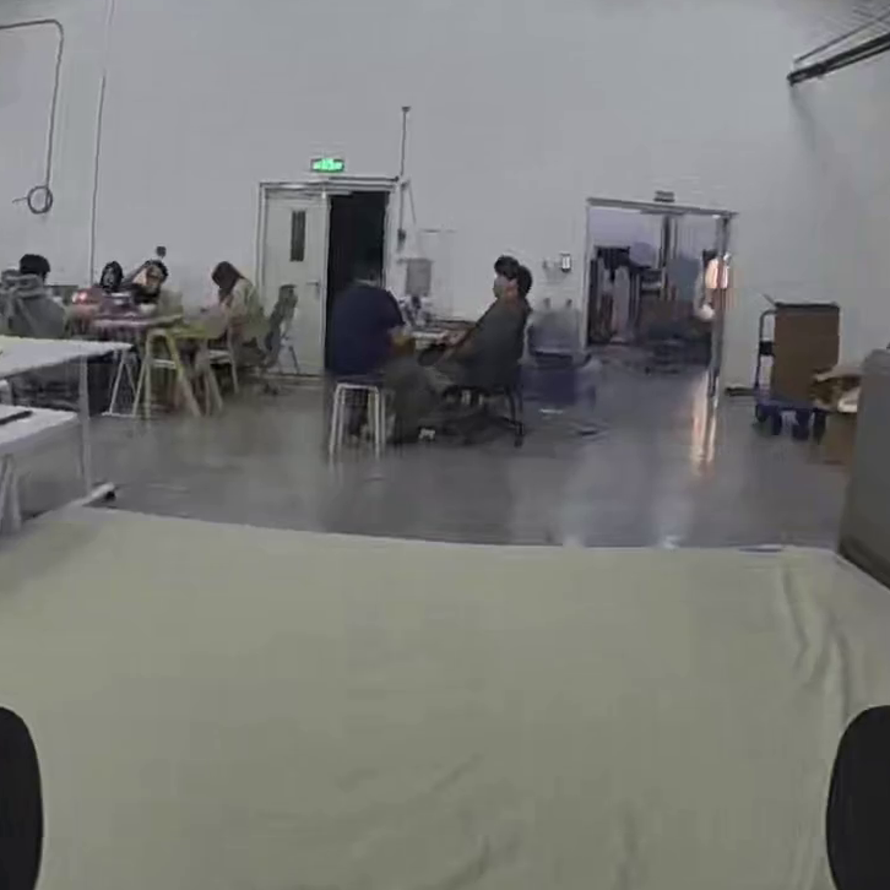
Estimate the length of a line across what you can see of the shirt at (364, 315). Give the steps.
True size ≈ 55.4 cm
Edges: (364, 282), (364, 373)
Size in pixels = 373 - 282 = 91 px
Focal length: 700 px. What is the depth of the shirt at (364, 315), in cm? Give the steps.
Distance = focal length × true size / size in pixels = 700 × 55.4 / 91 = 426.2 cm
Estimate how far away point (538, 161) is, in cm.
709.4
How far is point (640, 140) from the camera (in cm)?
704.9
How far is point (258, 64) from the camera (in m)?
6.969
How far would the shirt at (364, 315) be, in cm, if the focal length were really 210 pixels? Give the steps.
Distance = focal length × true size / size in pixels = 210 × 55.4 / 91 = 127.8 cm
